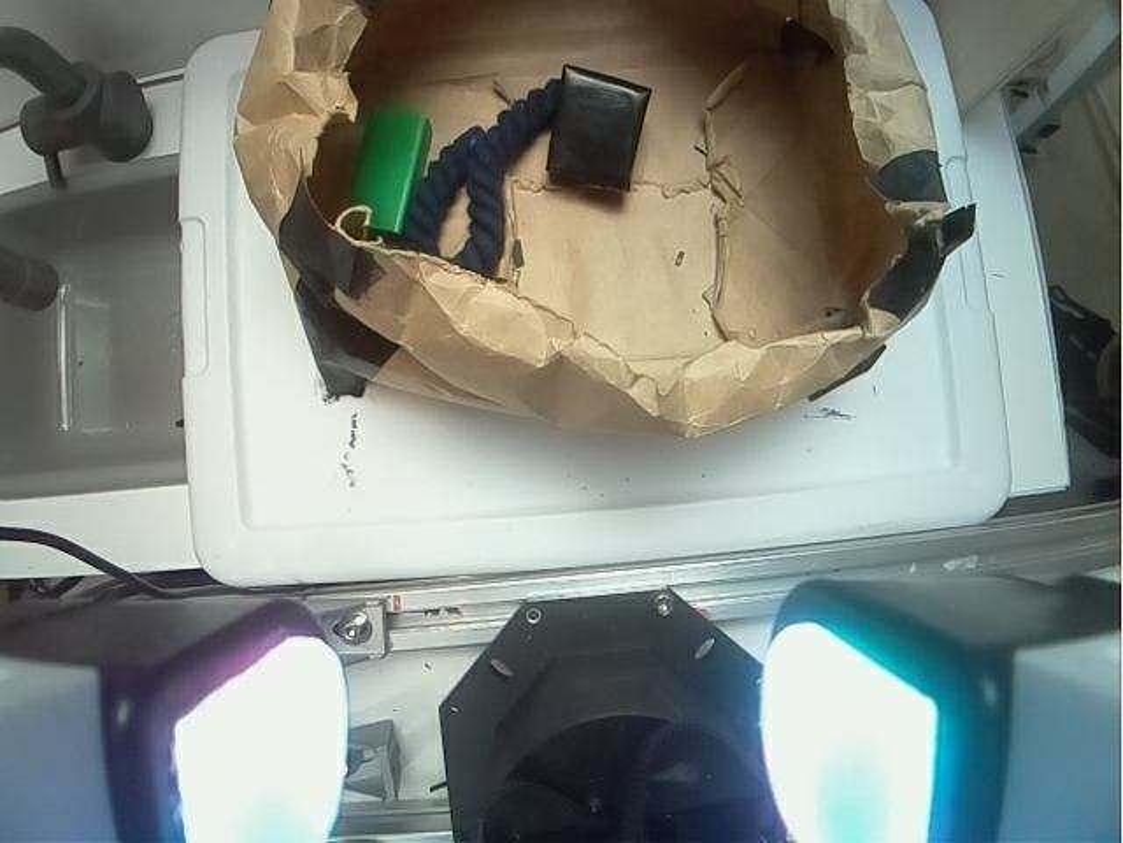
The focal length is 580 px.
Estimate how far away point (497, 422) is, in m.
0.282
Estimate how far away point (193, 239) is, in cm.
28.7
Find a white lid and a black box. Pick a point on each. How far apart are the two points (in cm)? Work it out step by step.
White lid: at (579, 494), depth ~ 28.1 cm
Black box: at (597, 125), depth ~ 26.5 cm
Offset across the image ~ 17.3 cm
Depth offset = 28.1 - 26.5 = 1.6 cm
Total distance = sqrt(offset across the image**2 + depth offset**2) = sqrt(17.3**2 + 1.6**2) = 17.4 cm
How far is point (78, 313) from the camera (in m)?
0.293
